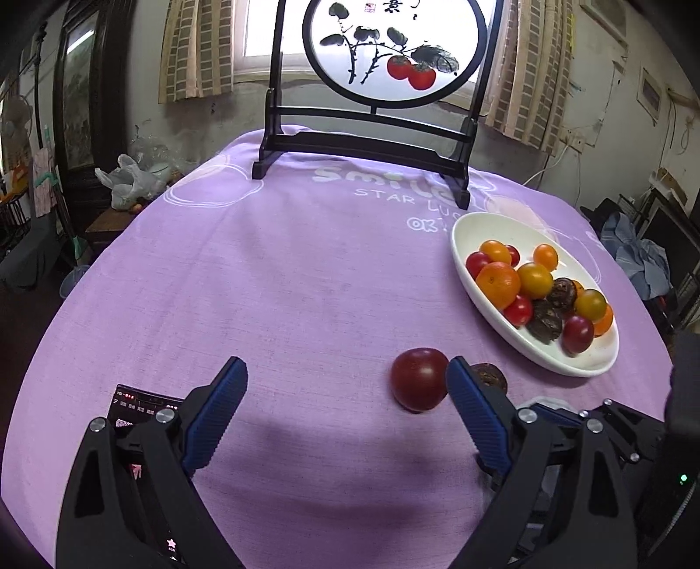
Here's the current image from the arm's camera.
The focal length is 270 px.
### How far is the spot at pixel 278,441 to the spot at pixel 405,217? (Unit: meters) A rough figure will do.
0.29 m.

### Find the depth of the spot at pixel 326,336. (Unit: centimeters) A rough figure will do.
20 cm.

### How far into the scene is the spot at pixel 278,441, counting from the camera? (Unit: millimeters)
141 mm.

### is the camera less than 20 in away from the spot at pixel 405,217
Yep.

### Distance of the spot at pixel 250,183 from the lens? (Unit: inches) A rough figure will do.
14 in.

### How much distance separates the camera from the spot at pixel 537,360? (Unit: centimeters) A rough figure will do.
17 cm.

